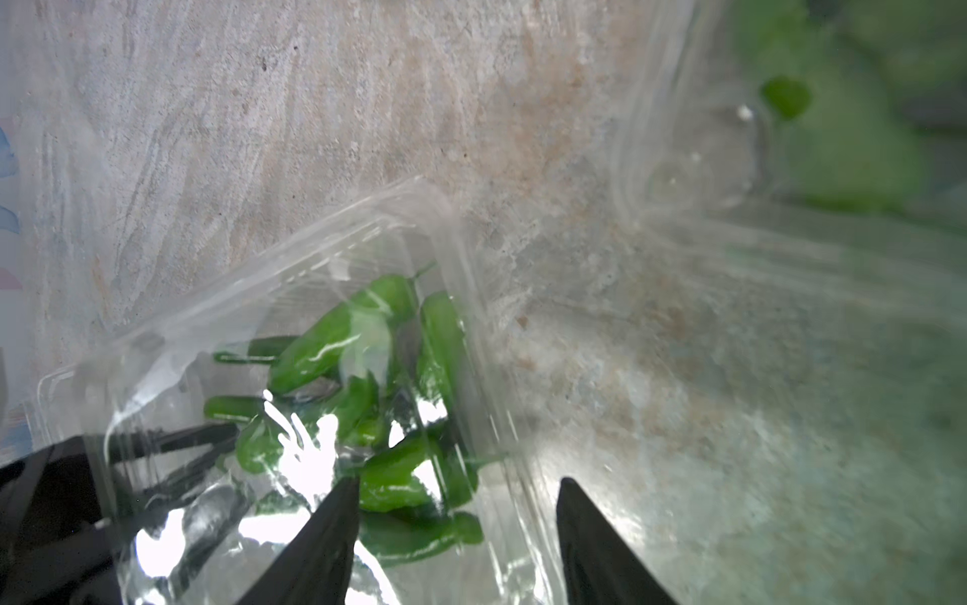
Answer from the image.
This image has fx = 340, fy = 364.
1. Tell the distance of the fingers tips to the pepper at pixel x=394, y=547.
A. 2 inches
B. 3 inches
B. 3 inches
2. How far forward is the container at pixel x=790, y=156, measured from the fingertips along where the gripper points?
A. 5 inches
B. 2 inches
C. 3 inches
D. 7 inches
B. 2 inches
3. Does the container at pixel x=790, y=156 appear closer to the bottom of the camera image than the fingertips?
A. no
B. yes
A. no
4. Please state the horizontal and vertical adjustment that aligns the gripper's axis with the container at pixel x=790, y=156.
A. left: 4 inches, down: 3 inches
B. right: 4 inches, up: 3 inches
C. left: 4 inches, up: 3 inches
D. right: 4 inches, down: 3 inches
B. right: 4 inches, up: 3 inches
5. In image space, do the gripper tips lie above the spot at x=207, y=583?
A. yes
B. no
A. yes
